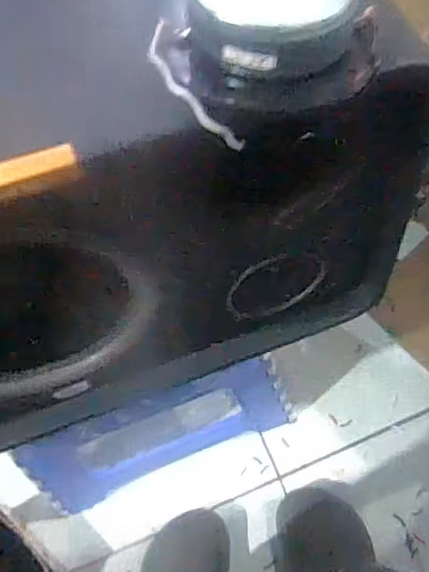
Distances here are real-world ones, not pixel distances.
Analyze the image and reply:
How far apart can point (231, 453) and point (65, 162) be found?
590mm

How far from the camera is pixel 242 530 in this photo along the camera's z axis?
686 mm

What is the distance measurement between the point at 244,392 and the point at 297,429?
0.155 metres

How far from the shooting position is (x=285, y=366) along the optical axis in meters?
0.797

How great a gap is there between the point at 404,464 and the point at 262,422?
20.0cm

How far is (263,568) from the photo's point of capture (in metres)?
0.664

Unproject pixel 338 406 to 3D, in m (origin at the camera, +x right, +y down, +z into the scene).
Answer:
(0.177, 0.169, 0.747)

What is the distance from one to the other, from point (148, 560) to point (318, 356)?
1.137 ft

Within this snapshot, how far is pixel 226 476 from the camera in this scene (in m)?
0.732

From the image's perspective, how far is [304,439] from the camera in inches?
28.94

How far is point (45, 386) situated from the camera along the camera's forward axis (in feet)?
1.391

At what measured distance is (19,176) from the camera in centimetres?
23.7

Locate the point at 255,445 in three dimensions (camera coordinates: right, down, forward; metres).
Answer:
(0.061, 0.220, 0.741)

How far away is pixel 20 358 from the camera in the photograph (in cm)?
41.1

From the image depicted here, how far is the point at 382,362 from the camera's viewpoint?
0.748 m

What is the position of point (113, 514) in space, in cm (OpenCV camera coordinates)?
(-12.9, 31.2, 75.6)
